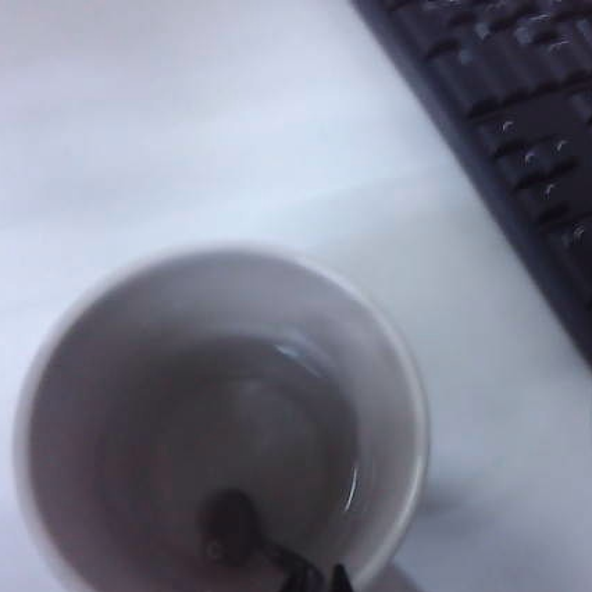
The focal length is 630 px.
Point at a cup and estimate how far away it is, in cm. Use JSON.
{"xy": [67, 346], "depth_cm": 13.9}
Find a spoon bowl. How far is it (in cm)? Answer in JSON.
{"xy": [227, 520], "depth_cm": 20.3}
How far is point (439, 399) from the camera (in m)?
0.275
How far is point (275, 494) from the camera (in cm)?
21.1
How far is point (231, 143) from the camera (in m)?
0.302
